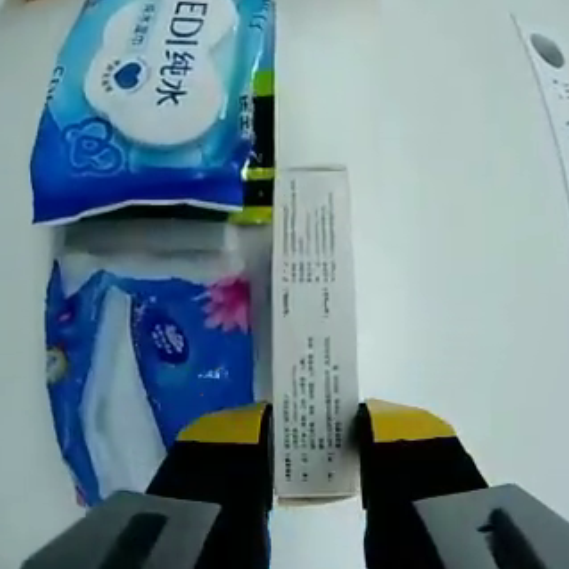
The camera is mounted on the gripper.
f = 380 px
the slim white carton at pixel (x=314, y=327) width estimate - 2.6 cm
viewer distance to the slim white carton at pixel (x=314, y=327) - 11.8 cm
